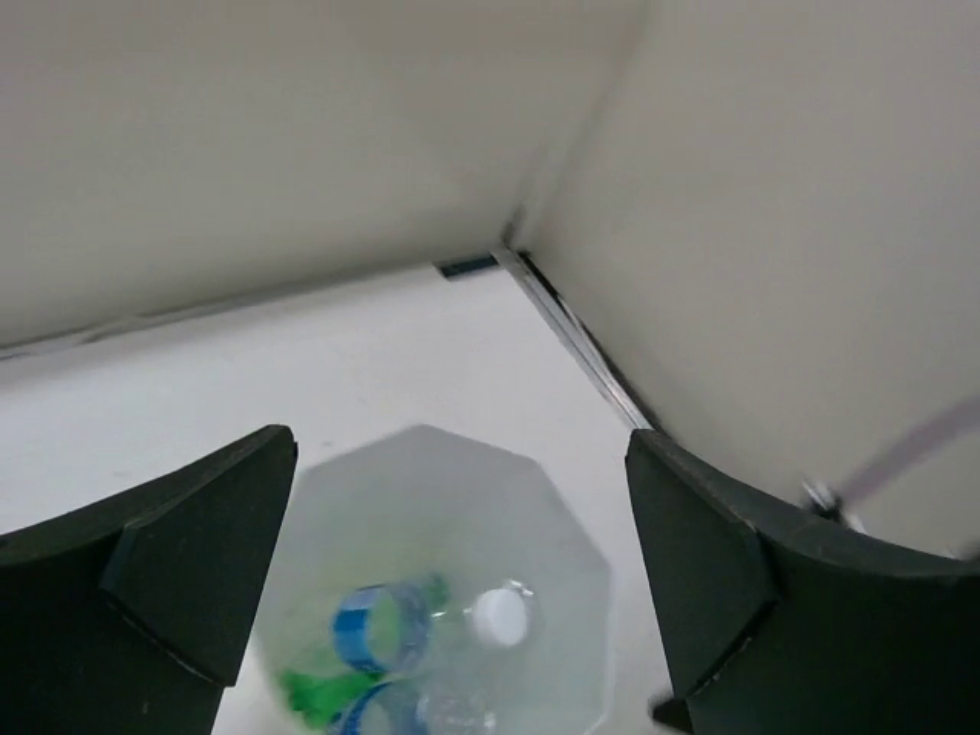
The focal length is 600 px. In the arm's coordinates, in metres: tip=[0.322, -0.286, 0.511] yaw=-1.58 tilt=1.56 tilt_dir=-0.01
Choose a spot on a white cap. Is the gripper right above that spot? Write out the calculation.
White cap: at (501, 623)
Going straight down, the gripper lands at: (275, 731)
Offset right in the image ≈ 0.094 m
Offset up in the image ≈ 0.022 m
Image right, in the arm's axes = (cos(yaw), sin(yaw)) = (cos(-1.58), sin(-1.58)) = (-0.009, -1.000)
Image up, in the arm's axes = (-sin(yaw), cos(yaw)) = (1.000, -0.009)
Move = offset right * image right + offset up * image up = 0.094 * (-0.009, -1.000) + 0.022 * (1.000, -0.009) = (0.021, -0.094) m
Target = tip + move = (0.322, -0.286) + (0.021, -0.094) = (0.343, -0.380) m
Length of the move = sqrt(0.021^2 + (-0.094)^2) = 0.096 m
Lined up (within 0.02 m)? 0.096 >= 0.02, so no
